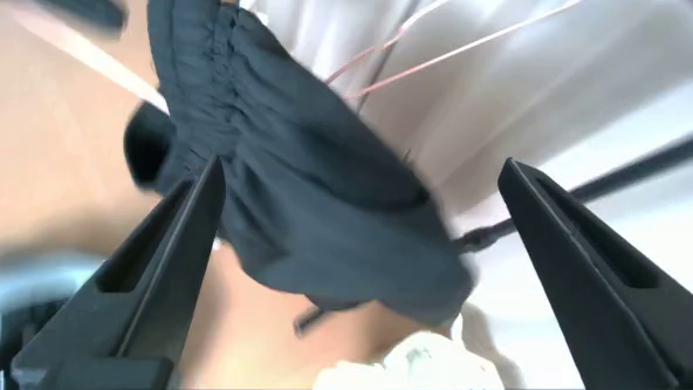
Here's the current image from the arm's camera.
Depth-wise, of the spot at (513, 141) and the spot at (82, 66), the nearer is the spot at (513, 141).
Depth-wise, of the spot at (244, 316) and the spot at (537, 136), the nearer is the spot at (537, 136).
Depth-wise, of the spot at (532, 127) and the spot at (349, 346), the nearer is the spot at (532, 127).
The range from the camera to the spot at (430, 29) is 73.9 centimeters.
